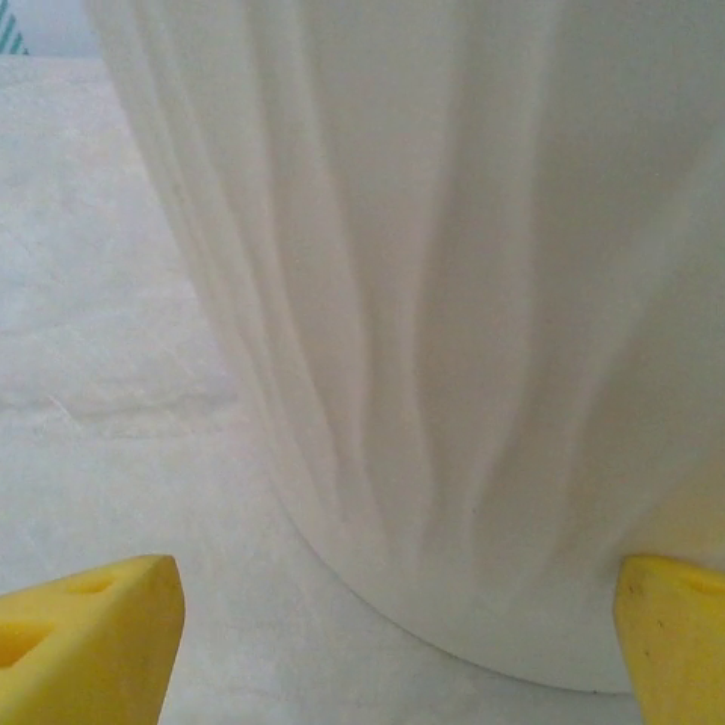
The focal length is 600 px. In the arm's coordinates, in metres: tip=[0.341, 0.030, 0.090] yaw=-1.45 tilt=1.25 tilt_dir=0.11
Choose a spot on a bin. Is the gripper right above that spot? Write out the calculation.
Bin: at (520, 302)
Spot straight below the gripper: (398, 724)
Offset right in the image ≈ 0.012 m
Offset up in the image ≈ 0.012 m
Image right, in the arm's axes = (cos(yaw), sin(yaw)) = (cos(-1.45), sin(-1.45)) = (0.121, -0.993)
Image up, in the arm's axes = (-sin(yaw), cos(yaw)) = (0.993, 0.121)
Move = offset right × image right + offset up × image up = 0.012 × (0.121, -0.993) + 0.012 × (0.993, 0.121) = (0.013, -0.010) m
Goal = tip + move = (0.341, 0.030) + (0.013, -0.010) = (0.354, 0.020) m
Distance to move = √(0.013² + (-0.010)²) = 0.016 m
Lined up (within 0.02 m)? 0.016 < 0.02, so yes
